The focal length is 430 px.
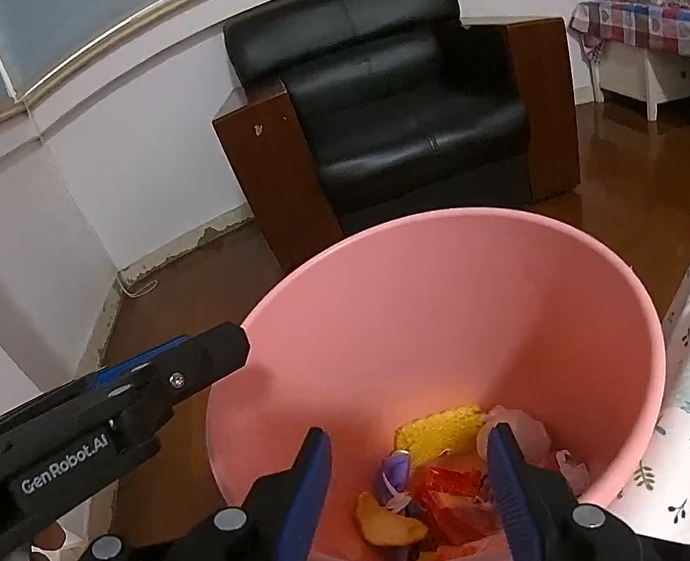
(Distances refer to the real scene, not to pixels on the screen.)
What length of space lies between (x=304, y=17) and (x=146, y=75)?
63.6cm

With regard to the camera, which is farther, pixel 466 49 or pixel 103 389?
pixel 466 49

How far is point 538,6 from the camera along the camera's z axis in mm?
1487

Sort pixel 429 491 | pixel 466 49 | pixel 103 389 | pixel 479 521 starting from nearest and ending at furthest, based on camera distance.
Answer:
pixel 103 389 < pixel 479 521 < pixel 429 491 < pixel 466 49

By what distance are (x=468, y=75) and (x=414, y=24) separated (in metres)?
0.318

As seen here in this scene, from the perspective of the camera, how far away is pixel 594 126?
60.00 inches

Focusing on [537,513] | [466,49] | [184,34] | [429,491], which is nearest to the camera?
[537,513]

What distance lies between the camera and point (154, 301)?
5.200ft

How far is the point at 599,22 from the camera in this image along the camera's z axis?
1.418m

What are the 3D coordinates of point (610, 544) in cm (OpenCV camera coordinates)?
(4.2, 4.2, 5.1)

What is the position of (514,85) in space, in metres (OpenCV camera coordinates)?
(0.407, -0.508, 0.959)

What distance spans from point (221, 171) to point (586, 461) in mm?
1687

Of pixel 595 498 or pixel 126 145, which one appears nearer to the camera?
pixel 595 498

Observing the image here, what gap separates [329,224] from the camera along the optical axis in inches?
42.11

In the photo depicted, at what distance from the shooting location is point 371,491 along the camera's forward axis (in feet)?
1.053

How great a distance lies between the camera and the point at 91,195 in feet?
5.238

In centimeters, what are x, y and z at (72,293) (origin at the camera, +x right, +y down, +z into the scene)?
(-103.7, 1.8, 140.2)

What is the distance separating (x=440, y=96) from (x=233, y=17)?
0.832 meters

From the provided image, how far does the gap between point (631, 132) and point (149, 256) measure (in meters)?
2.097

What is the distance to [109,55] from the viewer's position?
1.302 metres

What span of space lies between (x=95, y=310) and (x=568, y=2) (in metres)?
2.388

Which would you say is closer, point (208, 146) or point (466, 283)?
point (466, 283)

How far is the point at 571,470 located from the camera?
0.838ft
